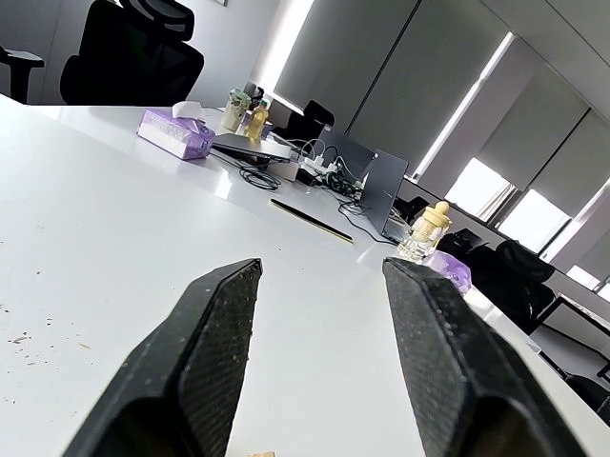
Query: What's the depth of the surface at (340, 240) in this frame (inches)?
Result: 25.8in.
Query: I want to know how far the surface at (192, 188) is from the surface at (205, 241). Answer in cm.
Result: 16.0cm.
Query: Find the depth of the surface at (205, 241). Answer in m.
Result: 0.351m.
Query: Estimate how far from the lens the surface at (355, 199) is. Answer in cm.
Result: 126.3cm.
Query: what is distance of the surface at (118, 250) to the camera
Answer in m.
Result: 0.262m.
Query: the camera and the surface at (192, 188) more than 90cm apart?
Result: No.
